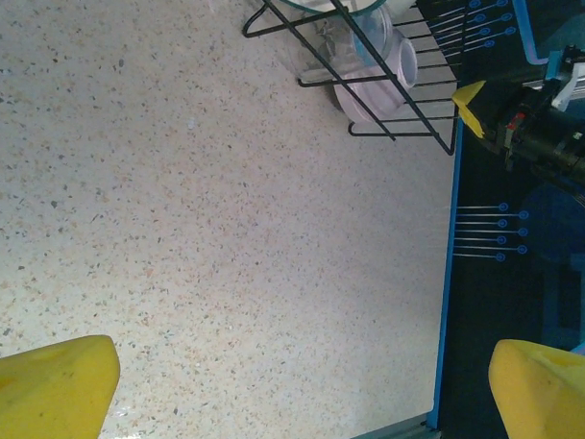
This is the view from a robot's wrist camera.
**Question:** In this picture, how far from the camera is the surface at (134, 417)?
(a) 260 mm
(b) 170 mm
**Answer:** a

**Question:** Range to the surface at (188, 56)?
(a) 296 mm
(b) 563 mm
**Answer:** a

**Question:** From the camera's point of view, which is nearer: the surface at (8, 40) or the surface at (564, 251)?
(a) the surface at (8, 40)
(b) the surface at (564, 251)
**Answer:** a

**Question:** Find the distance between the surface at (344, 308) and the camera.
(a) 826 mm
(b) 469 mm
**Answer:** b

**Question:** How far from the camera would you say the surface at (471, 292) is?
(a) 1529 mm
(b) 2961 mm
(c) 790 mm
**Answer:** c

